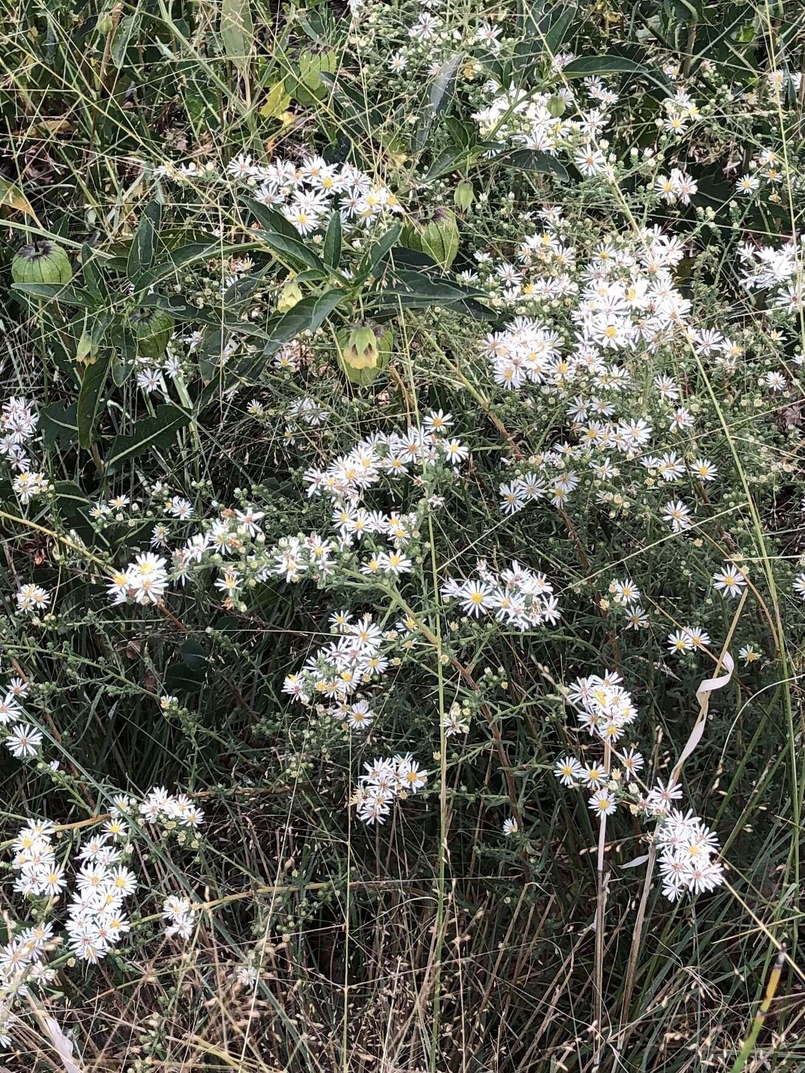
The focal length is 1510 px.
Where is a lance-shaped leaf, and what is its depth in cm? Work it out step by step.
Pixel: (91, 397)
Opposite edges: (81, 445), (104, 346)
Span in pixels = √((104 − 81)² + (445 − 346)²) = 102 px
Real span ≈ 4.8 cm
Depth = focal length × real span ÷ span in pixels = 1510 × 4.8 ÷ 102 = 71.1 cm
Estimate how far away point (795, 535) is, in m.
0.80
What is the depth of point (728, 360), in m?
0.73
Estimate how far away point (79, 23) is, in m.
0.86
